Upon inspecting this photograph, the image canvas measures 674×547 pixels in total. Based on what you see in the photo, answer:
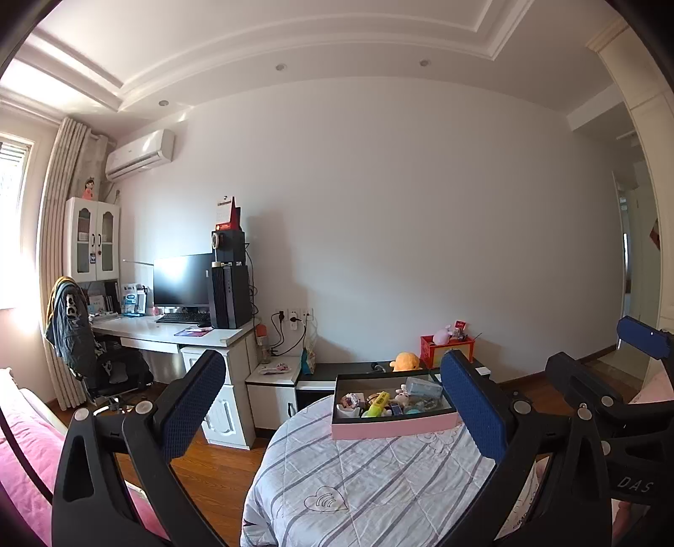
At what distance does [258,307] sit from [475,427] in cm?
177.5

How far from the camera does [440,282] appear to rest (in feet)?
5.525

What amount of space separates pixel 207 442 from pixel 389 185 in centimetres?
210.9

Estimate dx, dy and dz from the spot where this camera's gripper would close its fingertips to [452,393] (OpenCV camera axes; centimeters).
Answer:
(5.2, 1.5, -3.6)

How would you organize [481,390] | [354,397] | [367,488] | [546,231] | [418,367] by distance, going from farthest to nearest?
[546,231] > [418,367] > [354,397] > [367,488] > [481,390]

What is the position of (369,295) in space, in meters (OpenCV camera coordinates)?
(0.258, 0.125, 1.711)

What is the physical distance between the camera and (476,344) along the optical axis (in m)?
1.677

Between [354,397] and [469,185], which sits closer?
[354,397]

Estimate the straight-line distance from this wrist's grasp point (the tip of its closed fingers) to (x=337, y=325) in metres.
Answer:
1.623

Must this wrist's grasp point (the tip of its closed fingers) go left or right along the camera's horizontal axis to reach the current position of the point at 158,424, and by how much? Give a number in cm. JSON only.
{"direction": "left", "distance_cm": 5.5}

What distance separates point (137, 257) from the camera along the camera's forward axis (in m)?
1.820

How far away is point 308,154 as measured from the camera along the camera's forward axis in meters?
1.717

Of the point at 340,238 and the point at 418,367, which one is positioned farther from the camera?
the point at 340,238

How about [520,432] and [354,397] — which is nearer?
[520,432]

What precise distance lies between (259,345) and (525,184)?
2426 mm

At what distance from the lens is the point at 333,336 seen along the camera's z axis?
5.674 feet

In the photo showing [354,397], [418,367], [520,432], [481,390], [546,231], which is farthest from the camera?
[546,231]

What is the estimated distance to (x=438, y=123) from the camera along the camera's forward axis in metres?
1.653

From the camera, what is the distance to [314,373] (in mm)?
1559

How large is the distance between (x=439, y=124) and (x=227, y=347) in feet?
6.999

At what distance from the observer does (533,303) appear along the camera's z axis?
1.639m

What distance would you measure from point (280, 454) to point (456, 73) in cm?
255.5

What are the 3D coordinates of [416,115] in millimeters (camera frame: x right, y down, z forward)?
(669, -1264, 1661)

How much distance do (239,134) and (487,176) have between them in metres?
1.981

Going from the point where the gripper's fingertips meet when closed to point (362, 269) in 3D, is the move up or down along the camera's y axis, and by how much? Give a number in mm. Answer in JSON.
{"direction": "up", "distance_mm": 80}

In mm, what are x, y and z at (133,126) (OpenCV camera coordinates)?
(-2004, -1527, 1722)

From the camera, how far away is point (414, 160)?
167.7cm
